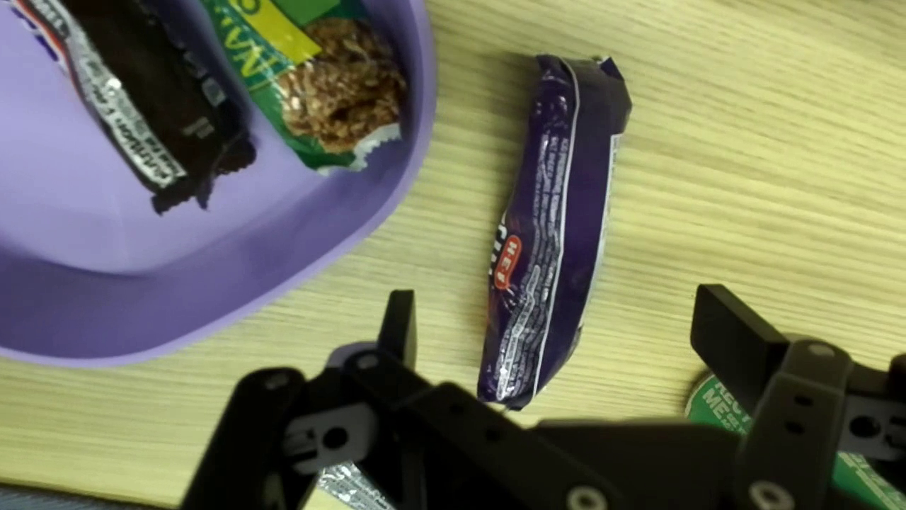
> What is the maximum extent of the purple wrapped bar? (Unit: inches)
5.0 inches
> gripper aperture needed for the purple wrapped bar? (Unit: inches)
1.4 inches
